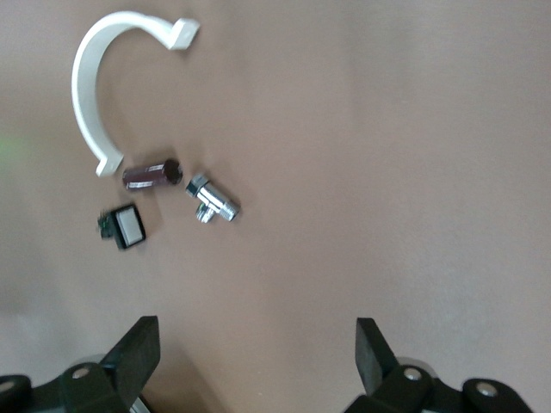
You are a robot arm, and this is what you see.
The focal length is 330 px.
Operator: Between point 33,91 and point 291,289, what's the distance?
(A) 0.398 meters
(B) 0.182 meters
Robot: A
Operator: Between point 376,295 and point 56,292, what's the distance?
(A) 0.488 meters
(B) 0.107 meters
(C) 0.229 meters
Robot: A
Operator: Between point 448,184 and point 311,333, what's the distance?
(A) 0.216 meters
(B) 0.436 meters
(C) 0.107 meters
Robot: A
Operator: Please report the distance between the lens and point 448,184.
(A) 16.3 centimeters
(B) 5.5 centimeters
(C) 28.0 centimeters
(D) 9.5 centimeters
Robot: C
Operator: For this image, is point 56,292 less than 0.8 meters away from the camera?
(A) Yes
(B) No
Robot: A
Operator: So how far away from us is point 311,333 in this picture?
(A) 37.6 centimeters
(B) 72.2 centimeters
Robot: A
